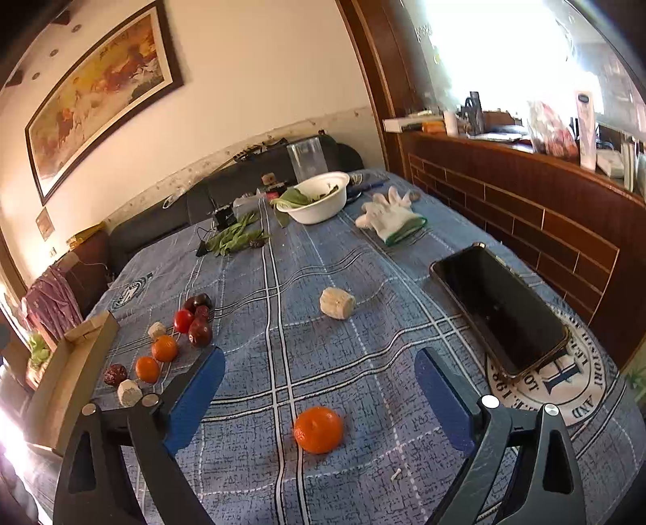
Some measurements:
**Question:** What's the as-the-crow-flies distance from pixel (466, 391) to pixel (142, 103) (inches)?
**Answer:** 81.2

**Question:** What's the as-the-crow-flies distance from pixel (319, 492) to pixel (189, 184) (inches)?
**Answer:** 63.9

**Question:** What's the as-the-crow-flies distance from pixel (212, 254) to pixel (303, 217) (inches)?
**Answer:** 8.4

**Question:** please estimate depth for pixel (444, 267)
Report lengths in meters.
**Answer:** 0.241

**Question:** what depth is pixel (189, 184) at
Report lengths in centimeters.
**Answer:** 131.8

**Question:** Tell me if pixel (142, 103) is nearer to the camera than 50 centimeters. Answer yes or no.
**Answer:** no

